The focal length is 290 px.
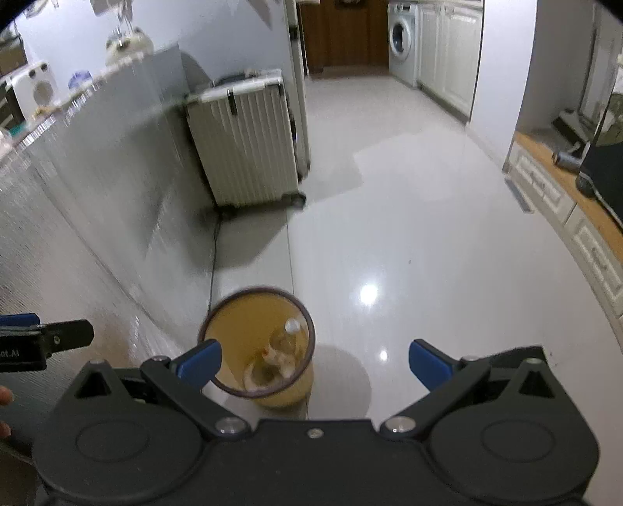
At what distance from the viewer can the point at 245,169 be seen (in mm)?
996

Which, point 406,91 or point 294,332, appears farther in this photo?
point 406,91

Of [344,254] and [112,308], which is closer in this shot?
[112,308]

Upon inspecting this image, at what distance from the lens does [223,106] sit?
0.78m

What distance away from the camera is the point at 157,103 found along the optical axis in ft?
1.99

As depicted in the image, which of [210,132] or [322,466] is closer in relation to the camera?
[322,466]

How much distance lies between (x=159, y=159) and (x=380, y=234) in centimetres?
77.5

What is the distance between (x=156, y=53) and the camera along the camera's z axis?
0.55m

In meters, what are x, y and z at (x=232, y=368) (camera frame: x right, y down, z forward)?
(-0.211, 0.245, 0.670)

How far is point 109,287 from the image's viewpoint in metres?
0.41

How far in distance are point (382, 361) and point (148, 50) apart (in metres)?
1.21

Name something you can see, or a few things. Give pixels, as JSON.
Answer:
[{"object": "low white cabinet", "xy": [592, 234]}]

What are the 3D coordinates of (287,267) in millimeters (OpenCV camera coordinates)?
(-104, -7, 981)

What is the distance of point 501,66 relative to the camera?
3.179 ft

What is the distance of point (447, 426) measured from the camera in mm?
51

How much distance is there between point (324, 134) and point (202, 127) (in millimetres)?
892

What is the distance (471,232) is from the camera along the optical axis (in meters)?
1.01

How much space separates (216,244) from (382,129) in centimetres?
117.6
